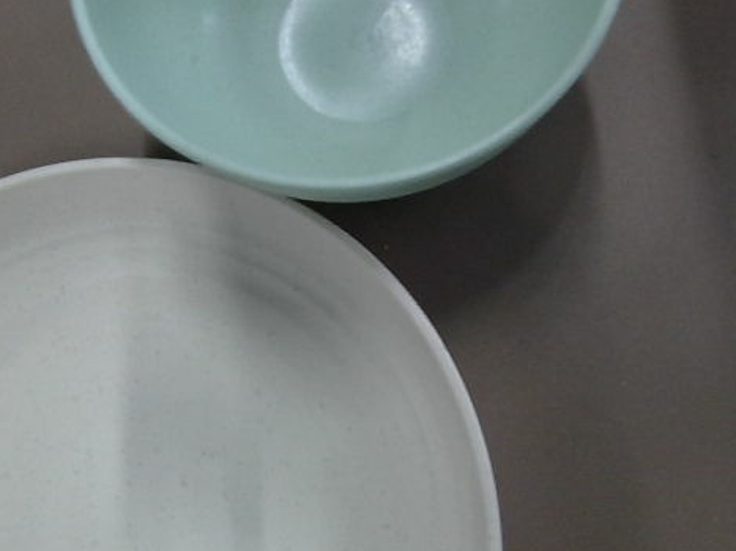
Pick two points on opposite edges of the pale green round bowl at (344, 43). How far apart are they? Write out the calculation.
True span ≈ 11.6 cm
Opposite edges: (89, 51), (594, 51)
Span in the image = 594 − 89 = 505 px
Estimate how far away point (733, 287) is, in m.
0.203
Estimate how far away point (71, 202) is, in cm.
20.5
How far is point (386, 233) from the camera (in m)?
0.215
